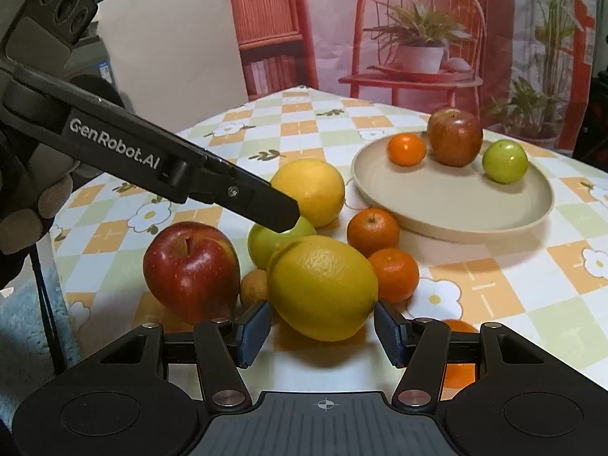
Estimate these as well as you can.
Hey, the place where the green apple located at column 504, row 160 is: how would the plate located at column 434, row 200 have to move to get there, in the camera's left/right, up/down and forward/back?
Right: 7.6 centimeters, up: 4.1 centimeters and back: 1.0 centimeters

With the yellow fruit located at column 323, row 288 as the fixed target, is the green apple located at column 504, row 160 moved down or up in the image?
Down

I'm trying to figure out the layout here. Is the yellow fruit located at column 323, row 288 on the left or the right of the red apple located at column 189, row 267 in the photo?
Right

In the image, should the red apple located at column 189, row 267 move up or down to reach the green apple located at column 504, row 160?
Up

